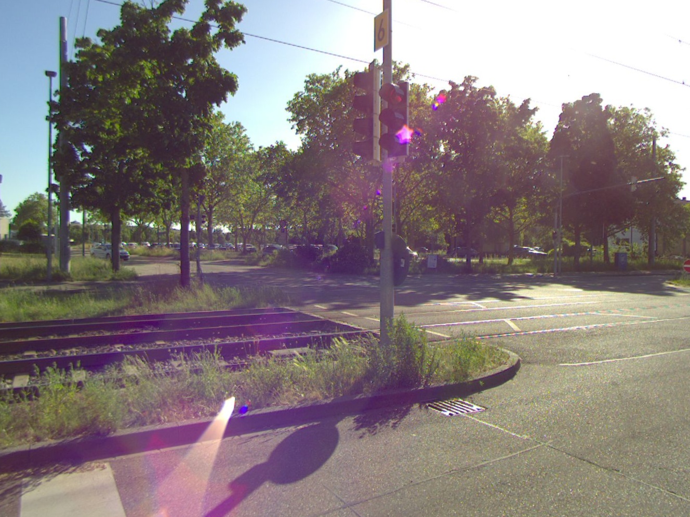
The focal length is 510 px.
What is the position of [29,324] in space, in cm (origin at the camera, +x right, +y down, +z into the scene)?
(-586, 118, 941)

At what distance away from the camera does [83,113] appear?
39.5ft

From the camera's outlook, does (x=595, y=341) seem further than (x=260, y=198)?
No

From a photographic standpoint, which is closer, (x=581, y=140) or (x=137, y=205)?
(x=137, y=205)

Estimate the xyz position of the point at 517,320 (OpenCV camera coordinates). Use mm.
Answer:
(3573, 1224, 10677)

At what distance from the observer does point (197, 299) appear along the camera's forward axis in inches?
497

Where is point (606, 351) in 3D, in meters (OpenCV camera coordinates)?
(3.82, 1.30, 7.58)

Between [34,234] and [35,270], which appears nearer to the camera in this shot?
[35,270]

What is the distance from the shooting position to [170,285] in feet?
43.0

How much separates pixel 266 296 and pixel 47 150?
14.7 m

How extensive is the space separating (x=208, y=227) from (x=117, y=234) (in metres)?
30.0

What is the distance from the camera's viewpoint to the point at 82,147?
2567 centimetres

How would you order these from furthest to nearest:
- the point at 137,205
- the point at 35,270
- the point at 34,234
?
the point at 34,234
the point at 137,205
the point at 35,270

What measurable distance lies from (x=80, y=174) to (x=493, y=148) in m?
25.9

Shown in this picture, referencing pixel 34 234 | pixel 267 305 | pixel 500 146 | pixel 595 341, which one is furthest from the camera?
pixel 34 234

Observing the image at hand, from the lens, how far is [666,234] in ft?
168

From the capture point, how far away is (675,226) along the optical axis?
4843cm

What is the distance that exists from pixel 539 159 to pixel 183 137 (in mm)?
37071

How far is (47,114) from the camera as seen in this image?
21883 mm

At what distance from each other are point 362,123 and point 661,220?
54730mm

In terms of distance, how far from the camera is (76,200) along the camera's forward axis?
1021 inches

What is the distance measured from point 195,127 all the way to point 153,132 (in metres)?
1.13

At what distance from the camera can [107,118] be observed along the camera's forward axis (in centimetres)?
1228
